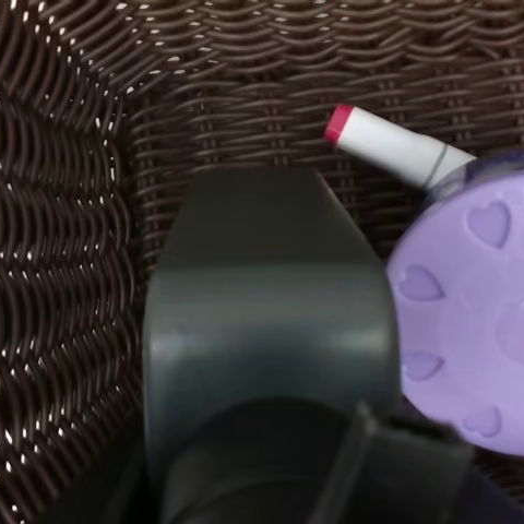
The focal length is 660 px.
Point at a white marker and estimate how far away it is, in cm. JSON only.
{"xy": [390, 147], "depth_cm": 21.8}
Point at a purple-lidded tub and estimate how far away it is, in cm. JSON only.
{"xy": [510, 329], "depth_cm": 16.4}
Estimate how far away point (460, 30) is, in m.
0.223
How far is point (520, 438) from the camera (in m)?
0.168
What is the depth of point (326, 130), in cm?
22.3
